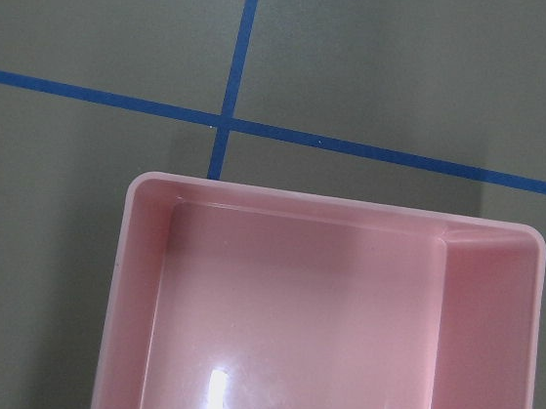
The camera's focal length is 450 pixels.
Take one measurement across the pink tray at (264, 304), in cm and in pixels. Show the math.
Physical size ≈ 24.7 cm
Edge pixels: (110, 295), (536, 333)
Apparent size = √((536 − 110)² + (333 − 295)²) = 428 px
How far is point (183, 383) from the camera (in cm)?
33.9
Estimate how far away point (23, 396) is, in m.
0.343
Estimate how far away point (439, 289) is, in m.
0.357
